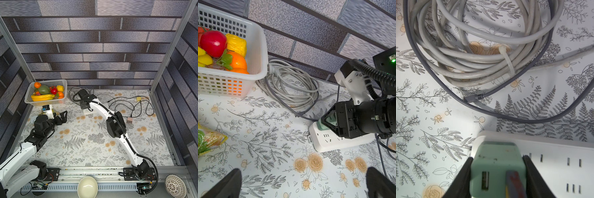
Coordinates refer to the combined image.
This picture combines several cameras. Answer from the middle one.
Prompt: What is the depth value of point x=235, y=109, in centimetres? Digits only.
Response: 32.5

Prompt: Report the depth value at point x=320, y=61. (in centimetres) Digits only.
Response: 55.0

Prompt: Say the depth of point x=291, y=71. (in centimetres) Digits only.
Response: 49.8

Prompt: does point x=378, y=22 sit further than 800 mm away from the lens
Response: No

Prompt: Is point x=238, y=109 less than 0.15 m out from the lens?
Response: No

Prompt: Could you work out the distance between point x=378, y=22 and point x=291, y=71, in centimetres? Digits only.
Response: 35.9

